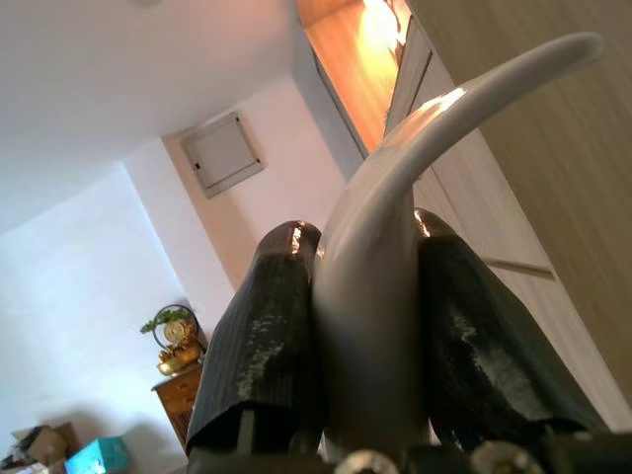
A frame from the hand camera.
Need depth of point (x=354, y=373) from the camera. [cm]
6.6 centimeters
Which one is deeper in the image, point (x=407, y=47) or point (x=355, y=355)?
point (x=407, y=47)
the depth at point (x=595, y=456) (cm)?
6.8 centimeters
